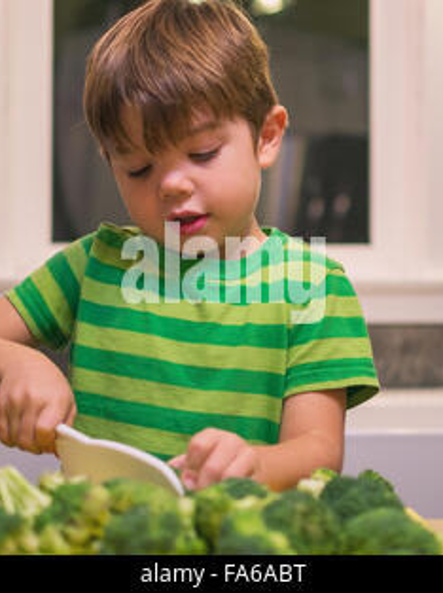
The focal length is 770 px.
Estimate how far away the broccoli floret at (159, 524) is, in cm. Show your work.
Edges: (100, 550), (205, 549)
Real size: about 5.4 cm
Size in the image = sqrt((205 - 100)^2 + (550 - 549)^2) = 105 px
Depth = focal length * real size / size in the image = 770 * 5.4 / 105 = 39.6 cm
